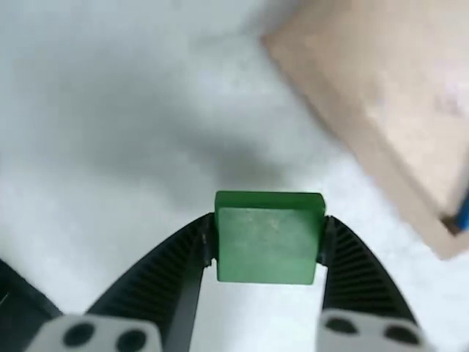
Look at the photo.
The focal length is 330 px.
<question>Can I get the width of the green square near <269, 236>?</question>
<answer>3.9 cm</answer>
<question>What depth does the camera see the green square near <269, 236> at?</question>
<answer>11.7 cm</answer>
